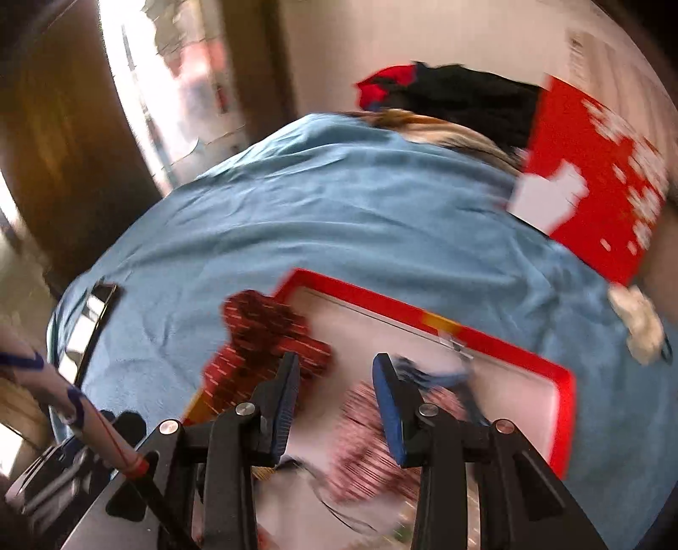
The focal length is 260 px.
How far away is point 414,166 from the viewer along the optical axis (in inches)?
14.03

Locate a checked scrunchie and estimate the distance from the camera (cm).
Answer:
(377, 444), 12.2 cm

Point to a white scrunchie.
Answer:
(640, 326)

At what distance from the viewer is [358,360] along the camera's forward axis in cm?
18.6

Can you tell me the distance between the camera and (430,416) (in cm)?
7.2

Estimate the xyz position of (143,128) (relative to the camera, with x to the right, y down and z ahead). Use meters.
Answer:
(-0.549, -0.463, 0.478)

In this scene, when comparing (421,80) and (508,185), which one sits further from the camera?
(421,80)

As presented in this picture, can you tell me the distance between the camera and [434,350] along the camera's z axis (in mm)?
187

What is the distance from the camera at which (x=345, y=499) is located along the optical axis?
0.108 meters

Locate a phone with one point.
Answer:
(91, 322)

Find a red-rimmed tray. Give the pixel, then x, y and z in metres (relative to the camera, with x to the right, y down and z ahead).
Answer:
[424,313], at (0.065, 0.017, 0.182)

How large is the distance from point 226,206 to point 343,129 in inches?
10.27

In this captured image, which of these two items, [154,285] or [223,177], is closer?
[154,285]

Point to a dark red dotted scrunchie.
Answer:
(263,339)

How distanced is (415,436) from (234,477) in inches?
2.08

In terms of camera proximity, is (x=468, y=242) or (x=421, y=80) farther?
(x=421, y=80)

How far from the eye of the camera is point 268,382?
9.3 cm

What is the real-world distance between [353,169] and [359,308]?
0.261m

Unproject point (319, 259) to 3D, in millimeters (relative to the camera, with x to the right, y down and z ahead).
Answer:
(-15, -31, 259)

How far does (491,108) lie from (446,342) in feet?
1.683

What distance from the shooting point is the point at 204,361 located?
0.197 metres

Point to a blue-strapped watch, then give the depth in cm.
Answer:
(443, 379), 16.8 cm

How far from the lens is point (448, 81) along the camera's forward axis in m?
0.394
